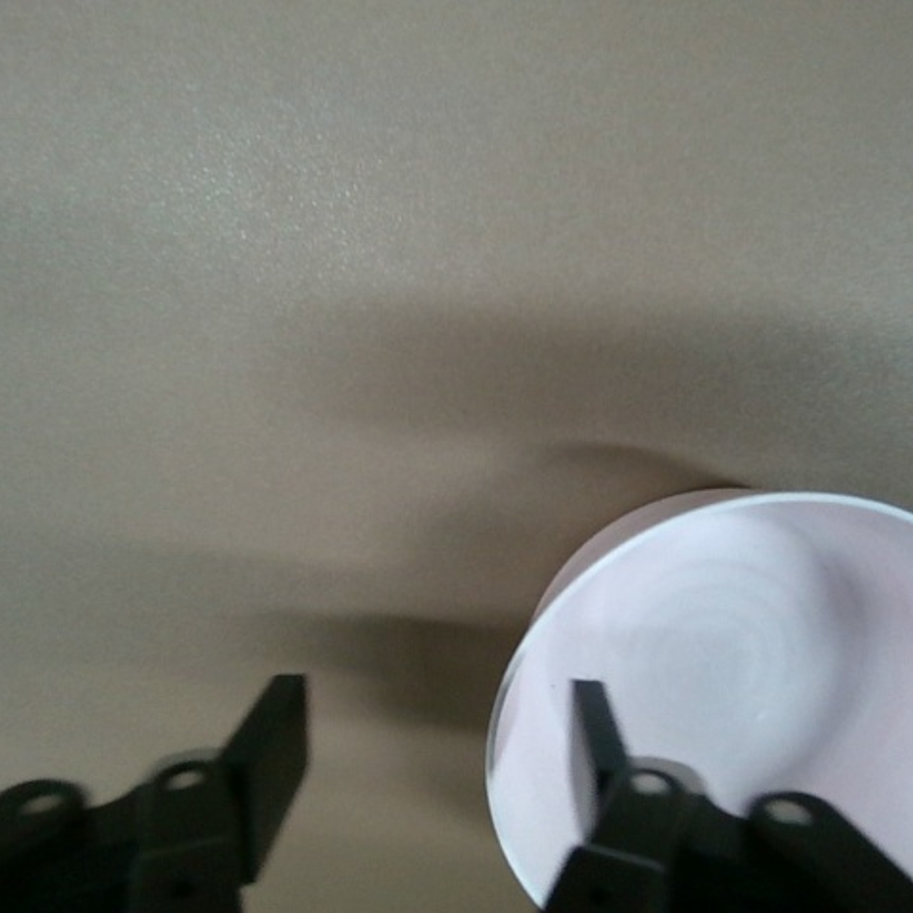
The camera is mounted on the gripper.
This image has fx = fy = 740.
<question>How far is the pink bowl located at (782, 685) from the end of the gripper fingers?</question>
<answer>~0.096 metres</answer>
